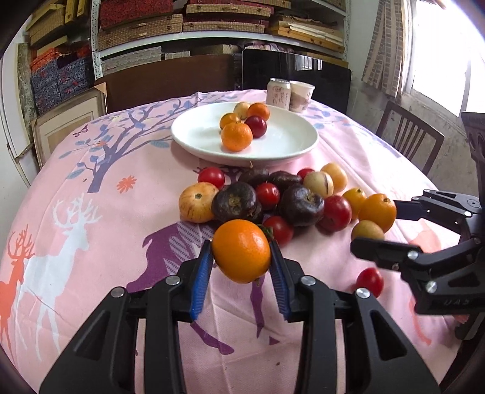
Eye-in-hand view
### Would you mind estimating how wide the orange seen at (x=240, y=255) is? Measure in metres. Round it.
0.03

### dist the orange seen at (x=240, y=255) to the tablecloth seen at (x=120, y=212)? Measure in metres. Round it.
0.17

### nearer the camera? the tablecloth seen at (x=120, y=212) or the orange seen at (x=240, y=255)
orange

